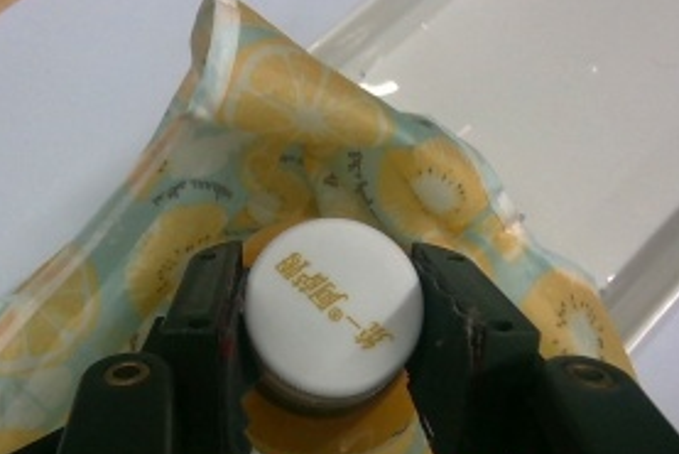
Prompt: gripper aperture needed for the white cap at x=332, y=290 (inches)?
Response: 1.2

